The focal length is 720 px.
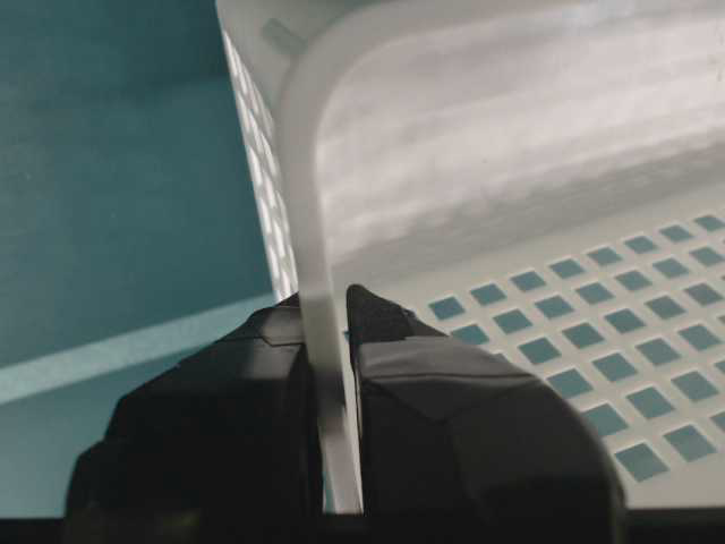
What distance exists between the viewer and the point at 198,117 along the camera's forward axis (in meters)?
0.226

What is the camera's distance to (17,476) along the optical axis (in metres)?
0.255

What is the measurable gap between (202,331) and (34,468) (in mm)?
77

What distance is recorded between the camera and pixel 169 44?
0.214 meters

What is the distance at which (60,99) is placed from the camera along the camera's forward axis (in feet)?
0.687

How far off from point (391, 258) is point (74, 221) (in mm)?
106

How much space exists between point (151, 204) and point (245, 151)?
35 mm

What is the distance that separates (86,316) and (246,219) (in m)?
0.062

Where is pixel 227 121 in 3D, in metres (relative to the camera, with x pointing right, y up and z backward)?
(-0.039, 0.046, -0.229)

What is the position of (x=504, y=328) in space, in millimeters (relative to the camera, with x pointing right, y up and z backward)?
(52, -20, -241)

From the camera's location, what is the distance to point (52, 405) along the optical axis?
0.816ft

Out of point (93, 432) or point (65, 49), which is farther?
point (93, 432)

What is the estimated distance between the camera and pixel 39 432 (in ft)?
0.823

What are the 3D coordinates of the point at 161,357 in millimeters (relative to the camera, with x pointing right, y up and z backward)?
(-67, -32, -257)

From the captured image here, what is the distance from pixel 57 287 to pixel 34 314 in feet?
0.039

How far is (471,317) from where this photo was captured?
0.801 ft

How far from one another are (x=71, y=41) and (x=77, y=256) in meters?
0.067

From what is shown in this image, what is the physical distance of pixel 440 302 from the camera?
9.81 inches

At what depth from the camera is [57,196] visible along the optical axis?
0.724 feet
